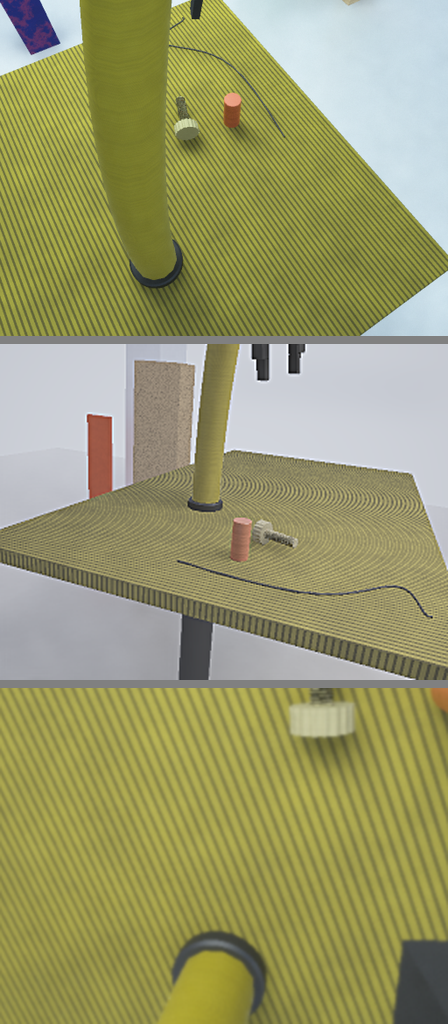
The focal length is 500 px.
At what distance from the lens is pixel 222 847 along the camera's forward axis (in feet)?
1.49

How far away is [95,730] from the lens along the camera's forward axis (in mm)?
437

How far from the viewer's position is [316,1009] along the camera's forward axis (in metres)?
0.50

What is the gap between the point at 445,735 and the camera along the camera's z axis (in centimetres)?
37.9

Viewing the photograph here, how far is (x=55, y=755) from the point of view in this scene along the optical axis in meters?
0.45
